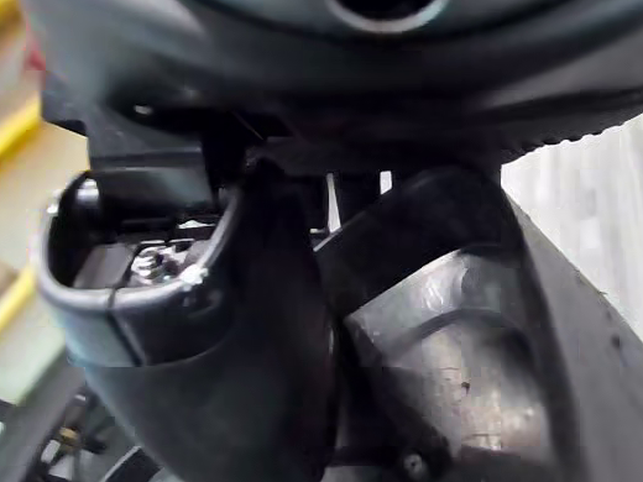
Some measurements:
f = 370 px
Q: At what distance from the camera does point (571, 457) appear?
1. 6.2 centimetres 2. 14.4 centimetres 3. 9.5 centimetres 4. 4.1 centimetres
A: 1
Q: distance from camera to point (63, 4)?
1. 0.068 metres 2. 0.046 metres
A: 2
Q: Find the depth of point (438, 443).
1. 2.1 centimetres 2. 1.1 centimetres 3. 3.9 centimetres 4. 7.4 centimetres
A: 4
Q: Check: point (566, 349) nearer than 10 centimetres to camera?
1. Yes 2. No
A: 1
